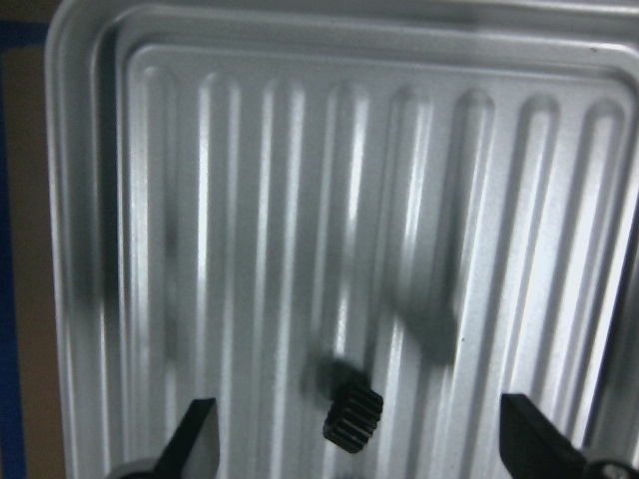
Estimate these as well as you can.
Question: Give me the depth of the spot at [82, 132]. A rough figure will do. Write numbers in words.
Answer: Fifteen centimetres

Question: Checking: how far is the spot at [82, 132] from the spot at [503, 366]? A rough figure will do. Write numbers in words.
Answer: Seventeen centimetres

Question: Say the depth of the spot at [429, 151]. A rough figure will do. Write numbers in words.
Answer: Fifteen centimetres

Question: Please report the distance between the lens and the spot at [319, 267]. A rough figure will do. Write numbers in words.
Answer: Sixteen centimetres

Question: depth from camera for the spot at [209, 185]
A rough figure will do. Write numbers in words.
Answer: Sixteen centimetres

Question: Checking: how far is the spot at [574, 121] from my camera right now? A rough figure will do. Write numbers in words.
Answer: Fifteen centimetres

